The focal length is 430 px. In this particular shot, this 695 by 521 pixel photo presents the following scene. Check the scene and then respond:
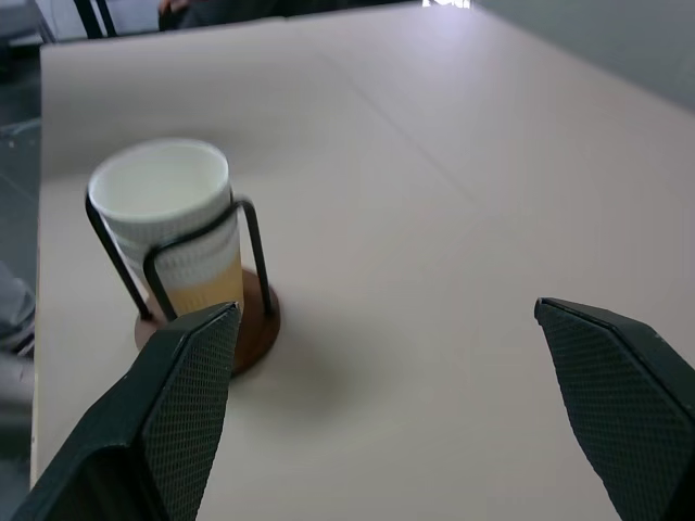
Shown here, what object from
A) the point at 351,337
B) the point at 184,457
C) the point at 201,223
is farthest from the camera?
the point at 351,337

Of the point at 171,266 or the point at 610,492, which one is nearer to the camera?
the point at 610,492

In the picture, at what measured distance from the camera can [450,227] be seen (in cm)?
40.0

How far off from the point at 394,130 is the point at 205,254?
0.348 m

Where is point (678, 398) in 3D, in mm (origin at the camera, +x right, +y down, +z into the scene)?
(49, 20, 62)

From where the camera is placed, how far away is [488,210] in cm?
41.9

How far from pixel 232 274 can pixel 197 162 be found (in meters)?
0.069

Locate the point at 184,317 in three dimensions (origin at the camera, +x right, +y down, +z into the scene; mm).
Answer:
(-33, 12, 88)

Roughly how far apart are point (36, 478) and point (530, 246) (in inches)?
15.69

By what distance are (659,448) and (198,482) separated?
2.93 inches

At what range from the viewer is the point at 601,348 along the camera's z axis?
0.259 ft

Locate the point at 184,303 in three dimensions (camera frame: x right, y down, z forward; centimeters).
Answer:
(-9.2, 2.4, 24.7)

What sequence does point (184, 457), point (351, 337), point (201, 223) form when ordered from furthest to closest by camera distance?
point (351, 337), point (201, 223), point (184, 457)

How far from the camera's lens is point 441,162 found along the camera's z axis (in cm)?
47.2

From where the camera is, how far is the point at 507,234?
0.395 m

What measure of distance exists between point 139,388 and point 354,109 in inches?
20.87

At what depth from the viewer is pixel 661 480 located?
0.064 meters

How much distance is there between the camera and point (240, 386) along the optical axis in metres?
0.283

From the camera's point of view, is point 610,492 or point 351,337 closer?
point 610,492

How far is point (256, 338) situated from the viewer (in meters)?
0.301

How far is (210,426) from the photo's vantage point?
0.082 meters

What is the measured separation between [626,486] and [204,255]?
0.673 ft
